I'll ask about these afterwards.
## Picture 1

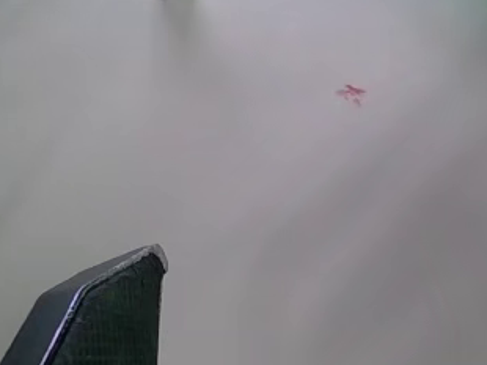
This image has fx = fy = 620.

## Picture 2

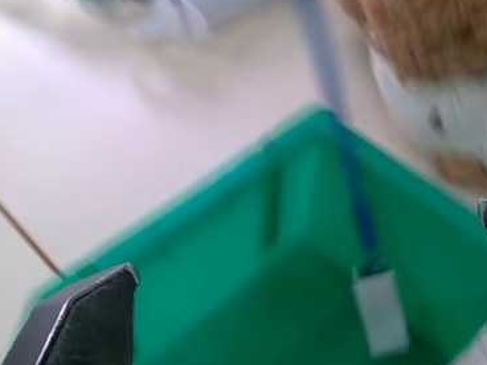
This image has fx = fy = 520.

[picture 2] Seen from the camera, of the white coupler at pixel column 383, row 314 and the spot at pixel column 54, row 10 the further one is the spot at pixel column 54, row 10.
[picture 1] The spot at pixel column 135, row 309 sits 9.1 centimeters from the camera.
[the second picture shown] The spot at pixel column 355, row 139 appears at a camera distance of 20.7 centimeters.
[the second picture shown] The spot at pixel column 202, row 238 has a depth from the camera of 21.5 centimeters.
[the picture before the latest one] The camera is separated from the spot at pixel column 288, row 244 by 22.1 centimeters.
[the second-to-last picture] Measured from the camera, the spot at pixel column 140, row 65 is 29.8 centimeters away.
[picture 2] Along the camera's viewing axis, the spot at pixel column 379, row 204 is 21.0 centimeters out.
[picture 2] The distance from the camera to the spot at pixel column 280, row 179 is 22.3 centimeters.
